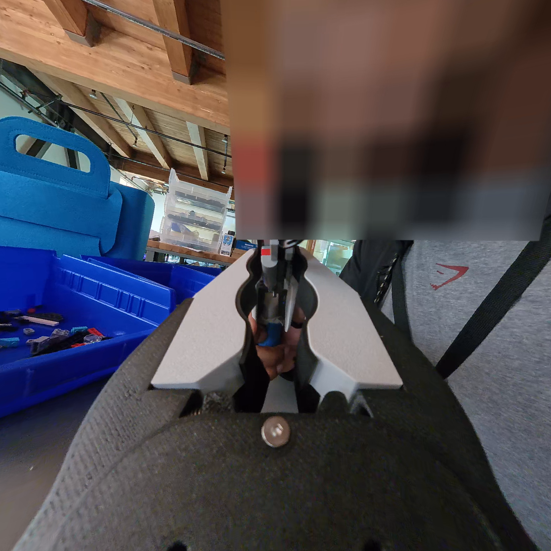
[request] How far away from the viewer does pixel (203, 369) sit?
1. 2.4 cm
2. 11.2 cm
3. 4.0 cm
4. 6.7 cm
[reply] 4. 6.7 cm
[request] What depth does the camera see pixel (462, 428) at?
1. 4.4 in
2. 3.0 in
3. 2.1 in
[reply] 3. 2.1 in
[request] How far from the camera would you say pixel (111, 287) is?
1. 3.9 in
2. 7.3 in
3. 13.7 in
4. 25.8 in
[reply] 3. 13.7 in
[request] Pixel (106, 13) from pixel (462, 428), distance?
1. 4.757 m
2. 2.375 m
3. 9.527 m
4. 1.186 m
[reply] 1. 4.757 m
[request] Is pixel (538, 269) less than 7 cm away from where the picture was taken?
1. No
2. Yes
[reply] 1. No
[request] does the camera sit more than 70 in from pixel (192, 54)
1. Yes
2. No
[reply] 1. Yes
